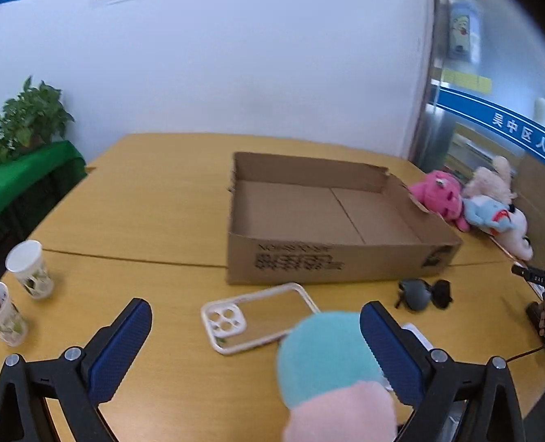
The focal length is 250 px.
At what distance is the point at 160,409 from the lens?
18.4 cm

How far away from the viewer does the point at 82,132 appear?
2.868ft

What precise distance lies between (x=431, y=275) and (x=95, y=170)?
891mm

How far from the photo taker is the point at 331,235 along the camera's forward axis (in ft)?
1.55

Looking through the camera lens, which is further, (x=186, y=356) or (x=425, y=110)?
(x=425, y=110)

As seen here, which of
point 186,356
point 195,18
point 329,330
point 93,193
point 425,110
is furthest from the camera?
point 425,110

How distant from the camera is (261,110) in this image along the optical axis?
961 mm

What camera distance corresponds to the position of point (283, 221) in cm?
49.0

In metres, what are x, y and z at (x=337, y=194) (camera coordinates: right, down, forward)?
(0.166, -0.067, 0.623)

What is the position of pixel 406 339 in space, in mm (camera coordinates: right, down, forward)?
(50, 43, 76)

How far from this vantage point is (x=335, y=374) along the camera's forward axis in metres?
0.17

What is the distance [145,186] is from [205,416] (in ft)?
1.69

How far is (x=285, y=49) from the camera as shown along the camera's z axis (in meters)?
0.82

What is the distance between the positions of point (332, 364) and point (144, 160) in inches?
28.80

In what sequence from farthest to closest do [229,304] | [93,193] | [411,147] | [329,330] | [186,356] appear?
1. [411,147]
2. [93,193]
3. [229,304]
4. [186,356]
5. [329,330]

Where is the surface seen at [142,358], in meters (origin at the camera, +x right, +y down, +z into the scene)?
(-0.147, 0.158, 0.228)

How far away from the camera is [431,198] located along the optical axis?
0.61 metres

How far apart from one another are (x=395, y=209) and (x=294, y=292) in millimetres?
403

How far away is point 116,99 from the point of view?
0.83 metres

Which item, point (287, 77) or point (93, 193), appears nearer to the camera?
point (93, 193)

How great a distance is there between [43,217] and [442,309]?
1.43 m

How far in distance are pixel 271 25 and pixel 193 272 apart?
3.083ft
